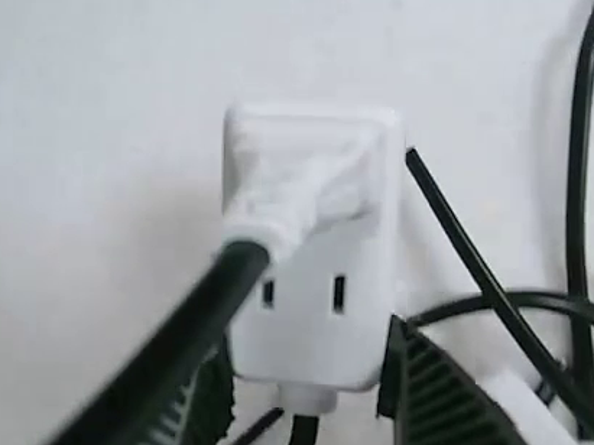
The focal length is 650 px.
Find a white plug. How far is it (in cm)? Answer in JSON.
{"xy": [311, 175], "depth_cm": 9.5}
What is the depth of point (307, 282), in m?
0.111
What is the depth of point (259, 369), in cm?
11.6
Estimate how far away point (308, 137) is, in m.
0.105
